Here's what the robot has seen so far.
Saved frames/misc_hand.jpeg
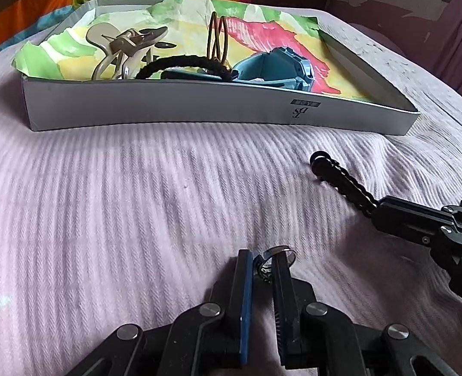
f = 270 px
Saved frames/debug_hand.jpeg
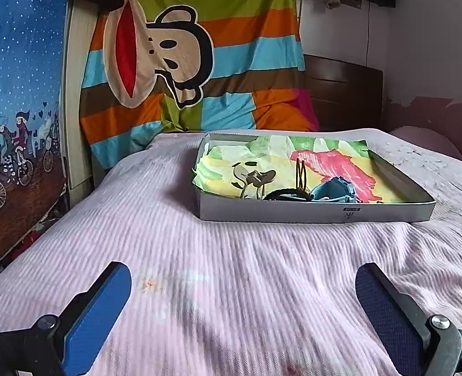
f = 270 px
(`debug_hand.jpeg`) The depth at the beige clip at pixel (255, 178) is 418 millimetres.
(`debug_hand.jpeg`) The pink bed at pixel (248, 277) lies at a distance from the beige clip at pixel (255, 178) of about 223 millimetres.
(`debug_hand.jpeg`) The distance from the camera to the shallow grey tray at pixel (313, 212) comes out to 303 millimetres.
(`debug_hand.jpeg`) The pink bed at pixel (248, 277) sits 214 millimetres from the camera.
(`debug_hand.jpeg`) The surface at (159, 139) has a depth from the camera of 1215 millimetres.
